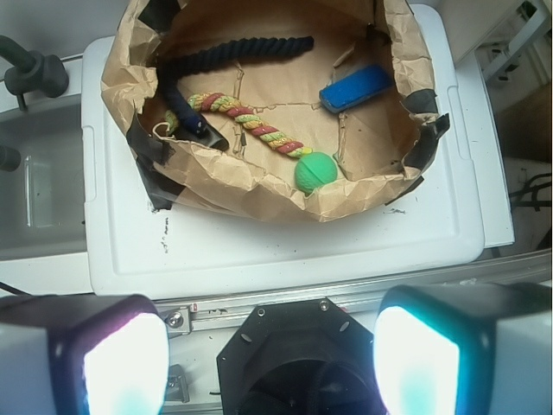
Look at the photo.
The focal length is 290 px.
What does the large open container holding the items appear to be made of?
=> Brown paper
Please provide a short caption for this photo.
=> Assorted items in an open bag
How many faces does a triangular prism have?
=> A triangular prism has five faces.
does the camera sit more than 8.2 inches from point column 244, row 284
=> Yes
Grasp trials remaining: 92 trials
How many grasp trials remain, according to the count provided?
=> There are 92 trials remaining.
Give me the depth of the point located at column 251, row 176.
=> 7.3 inches
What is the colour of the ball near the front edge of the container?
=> The ball is green.
